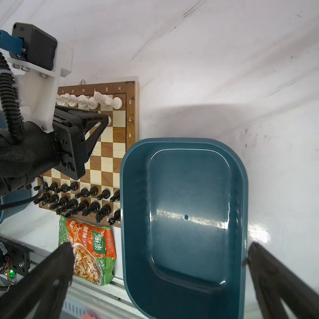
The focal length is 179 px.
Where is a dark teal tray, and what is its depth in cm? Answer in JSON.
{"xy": [186, 193], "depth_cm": 28.5}
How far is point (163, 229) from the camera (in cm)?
30.5
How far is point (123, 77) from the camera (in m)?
0.310
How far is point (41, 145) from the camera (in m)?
0.189
